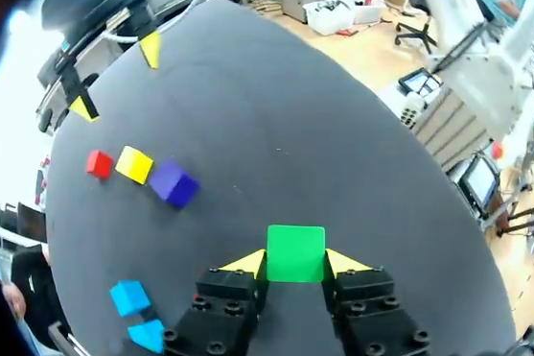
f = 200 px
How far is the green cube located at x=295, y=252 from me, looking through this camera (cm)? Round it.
The green cube located at x=295, y=252 has a depth from the camera of 10 cm.
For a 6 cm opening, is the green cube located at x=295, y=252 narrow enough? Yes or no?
yes
